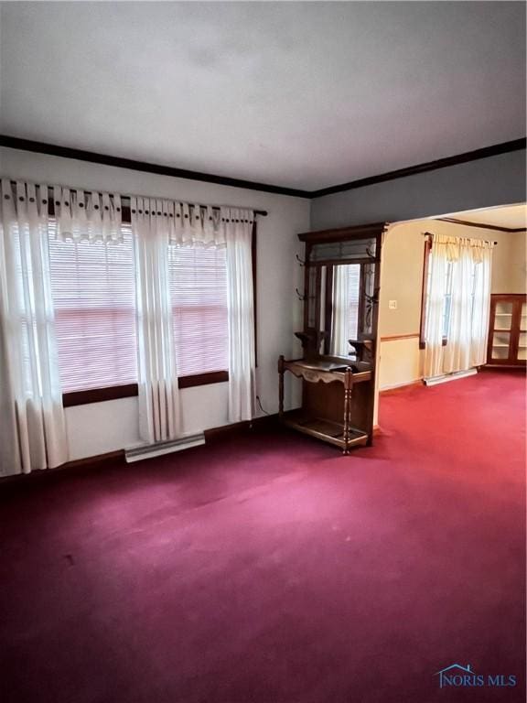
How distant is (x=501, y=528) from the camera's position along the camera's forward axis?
256cm

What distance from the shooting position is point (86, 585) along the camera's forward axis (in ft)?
6.87

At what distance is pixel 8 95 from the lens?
7.04 ft

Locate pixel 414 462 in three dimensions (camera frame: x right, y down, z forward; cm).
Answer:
(132, 97, 354)

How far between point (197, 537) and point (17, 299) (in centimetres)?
206

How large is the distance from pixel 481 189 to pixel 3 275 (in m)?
3.52

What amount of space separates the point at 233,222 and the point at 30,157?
66.3 inches

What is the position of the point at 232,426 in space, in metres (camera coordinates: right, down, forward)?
(-0.32, 0.77, 4.20)

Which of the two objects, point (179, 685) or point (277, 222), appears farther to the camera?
point (277, 222)

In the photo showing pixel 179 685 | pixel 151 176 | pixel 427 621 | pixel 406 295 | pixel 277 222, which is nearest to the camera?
pixel 179 685

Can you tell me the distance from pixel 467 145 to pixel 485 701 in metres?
3.16

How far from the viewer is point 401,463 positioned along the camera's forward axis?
353cm

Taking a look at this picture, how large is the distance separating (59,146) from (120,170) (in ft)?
1.53

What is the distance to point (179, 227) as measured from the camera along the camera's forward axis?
3551 mm

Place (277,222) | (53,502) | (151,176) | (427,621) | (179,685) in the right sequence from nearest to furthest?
(179,685) < (427,621) < (53,502) < (151,176) < (277,222)

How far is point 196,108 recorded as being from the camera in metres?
2.29

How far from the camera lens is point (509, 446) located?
3.89 metres

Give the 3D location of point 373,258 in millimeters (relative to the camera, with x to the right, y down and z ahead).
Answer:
(1005, -847, 3715)

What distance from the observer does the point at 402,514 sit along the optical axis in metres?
2.73

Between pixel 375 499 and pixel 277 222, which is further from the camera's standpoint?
pixel 277 222

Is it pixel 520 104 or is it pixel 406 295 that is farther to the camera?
pixel 406 295

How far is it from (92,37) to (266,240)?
2.64m

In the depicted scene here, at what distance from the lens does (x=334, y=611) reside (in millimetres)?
1918
